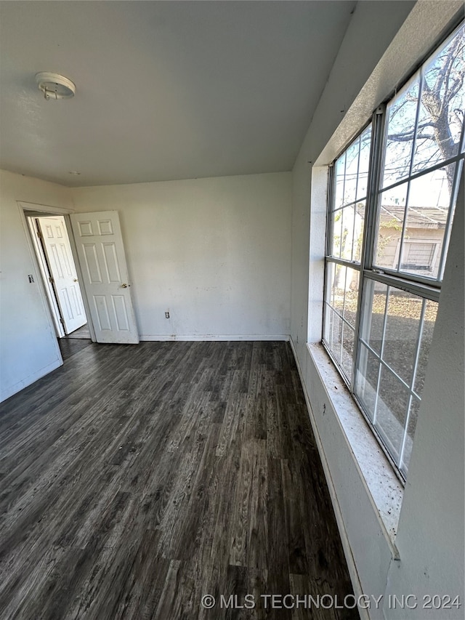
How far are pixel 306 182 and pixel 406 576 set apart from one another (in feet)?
7.72

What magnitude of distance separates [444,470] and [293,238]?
286cm

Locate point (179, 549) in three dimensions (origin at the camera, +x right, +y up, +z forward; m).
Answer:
(-0.27, -1.22, 1.21)

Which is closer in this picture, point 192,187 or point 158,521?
point 158,521

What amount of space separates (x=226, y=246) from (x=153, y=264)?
118cm

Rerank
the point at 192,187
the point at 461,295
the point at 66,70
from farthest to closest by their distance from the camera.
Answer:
the point at 192,187 > the point at 66,70 > the point at 461,295

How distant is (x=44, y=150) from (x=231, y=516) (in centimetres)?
325

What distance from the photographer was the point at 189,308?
3.82m

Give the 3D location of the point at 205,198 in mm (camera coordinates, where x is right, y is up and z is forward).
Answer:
(-377, 1590, 3367)

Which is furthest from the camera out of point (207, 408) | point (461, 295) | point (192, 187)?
point (192, 187)

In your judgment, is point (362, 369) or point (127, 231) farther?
point (127, 231)

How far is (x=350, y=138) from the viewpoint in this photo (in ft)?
4.61

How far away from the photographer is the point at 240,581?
42.6 inches

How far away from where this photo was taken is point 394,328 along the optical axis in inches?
39.5

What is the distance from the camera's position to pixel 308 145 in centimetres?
197

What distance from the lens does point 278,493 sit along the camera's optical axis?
145cm

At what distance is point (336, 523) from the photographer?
1271 mm

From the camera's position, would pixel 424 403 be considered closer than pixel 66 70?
Yes

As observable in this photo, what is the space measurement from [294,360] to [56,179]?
3.90 metres

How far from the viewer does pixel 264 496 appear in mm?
1436

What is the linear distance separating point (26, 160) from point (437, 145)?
3.29m

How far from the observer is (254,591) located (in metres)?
1.05

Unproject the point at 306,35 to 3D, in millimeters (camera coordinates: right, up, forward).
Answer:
(336, 1249, 1080)
